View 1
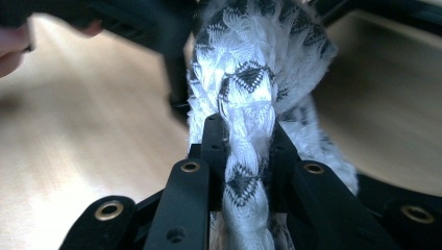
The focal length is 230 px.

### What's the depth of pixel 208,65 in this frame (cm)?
It's roughly 9.6cm from the lens.

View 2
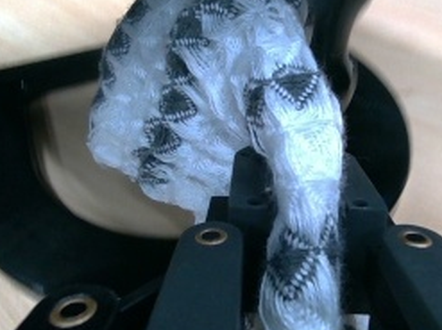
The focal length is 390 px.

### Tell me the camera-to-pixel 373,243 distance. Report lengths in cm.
Maybe 7.5cm.

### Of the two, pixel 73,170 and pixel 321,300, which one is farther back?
Pixel 73,170.

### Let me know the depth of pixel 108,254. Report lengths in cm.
That's 18.4cm.

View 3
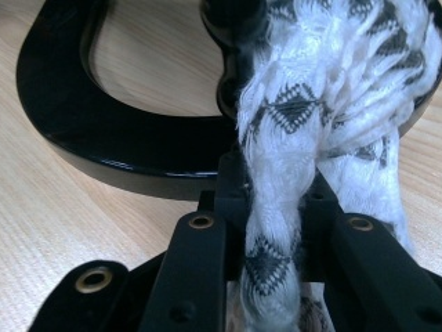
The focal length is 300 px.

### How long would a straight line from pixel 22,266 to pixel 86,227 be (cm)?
roughly 2.8cm

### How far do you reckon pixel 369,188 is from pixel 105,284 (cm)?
Looks like 8.0cm.

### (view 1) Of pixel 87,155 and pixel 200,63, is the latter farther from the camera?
No.

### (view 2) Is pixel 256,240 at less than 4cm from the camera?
No.

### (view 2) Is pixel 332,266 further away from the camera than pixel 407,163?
No.

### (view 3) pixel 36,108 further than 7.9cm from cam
Yes.

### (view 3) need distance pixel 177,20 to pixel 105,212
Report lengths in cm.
Around 15.3cm, point to point.

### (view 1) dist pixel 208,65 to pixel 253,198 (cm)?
They're about 5.6cm apart.

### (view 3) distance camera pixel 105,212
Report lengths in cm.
That's 13.8cm.

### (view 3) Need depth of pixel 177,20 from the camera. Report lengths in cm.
The camera is 22.0cm from pixel 177,20.

